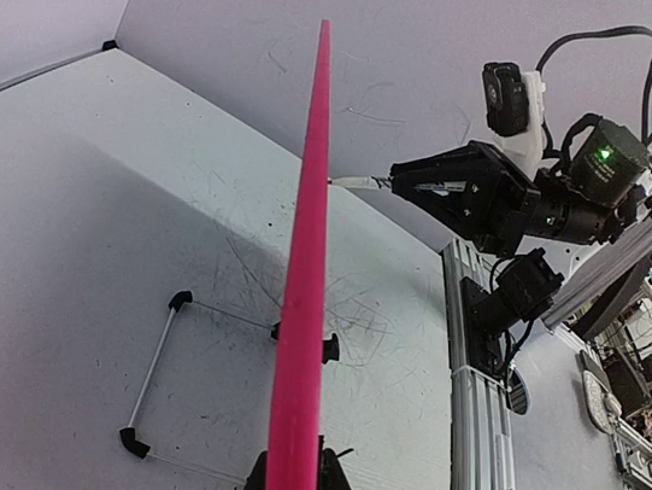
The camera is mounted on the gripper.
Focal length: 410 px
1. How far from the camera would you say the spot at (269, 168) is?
about 604mm
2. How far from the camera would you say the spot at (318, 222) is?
about 82mm
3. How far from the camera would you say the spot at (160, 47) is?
about 640mm
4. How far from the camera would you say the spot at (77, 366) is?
about 262mm
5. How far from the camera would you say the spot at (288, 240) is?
about 513mm
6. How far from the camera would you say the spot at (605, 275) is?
about 701mm
